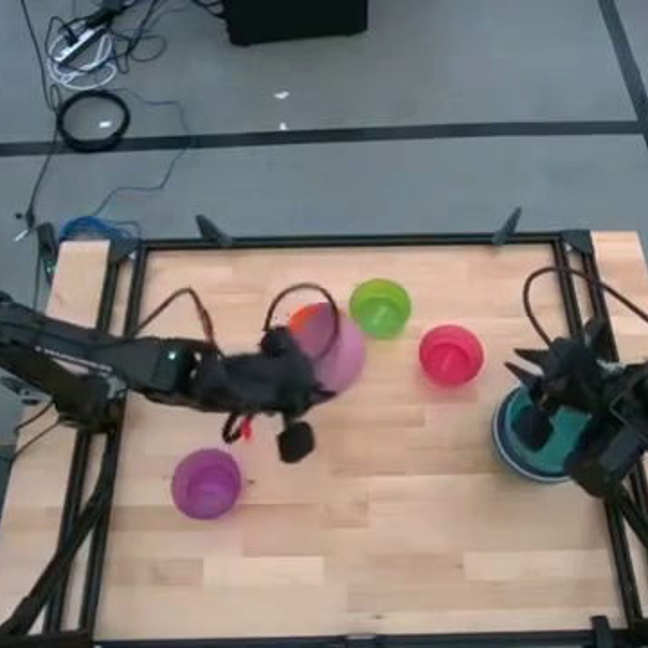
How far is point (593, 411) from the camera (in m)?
0.665
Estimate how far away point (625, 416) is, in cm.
60.1
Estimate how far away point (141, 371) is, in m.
0.671
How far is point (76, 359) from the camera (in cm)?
66.7
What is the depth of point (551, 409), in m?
0.705
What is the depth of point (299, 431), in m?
0.738
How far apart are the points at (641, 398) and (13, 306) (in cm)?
69.6
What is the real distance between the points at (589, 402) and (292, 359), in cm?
35.8
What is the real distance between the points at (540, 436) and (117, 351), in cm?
51.8
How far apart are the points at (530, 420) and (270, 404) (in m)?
0.327
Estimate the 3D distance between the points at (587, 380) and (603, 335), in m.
0.081
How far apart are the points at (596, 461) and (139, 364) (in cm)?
51.6
